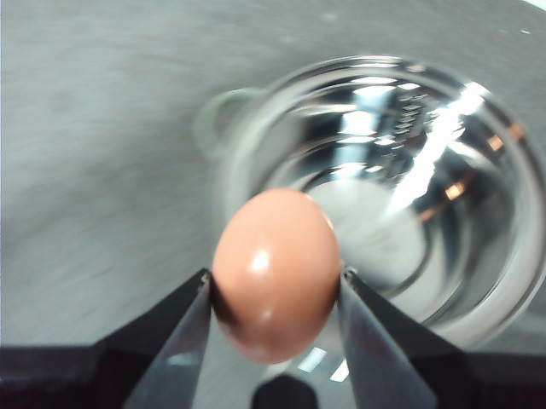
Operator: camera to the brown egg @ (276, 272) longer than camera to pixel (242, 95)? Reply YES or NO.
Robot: NO.
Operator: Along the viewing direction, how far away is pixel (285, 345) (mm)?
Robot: About 114 millimetres.
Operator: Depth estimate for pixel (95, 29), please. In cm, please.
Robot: About 53.5 centimetres.
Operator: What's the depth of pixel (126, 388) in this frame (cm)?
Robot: About 6.7 centimetres.
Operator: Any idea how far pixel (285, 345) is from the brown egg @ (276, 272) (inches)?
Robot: About 0.9 inches.
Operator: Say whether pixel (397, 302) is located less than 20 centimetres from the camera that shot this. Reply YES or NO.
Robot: NO.
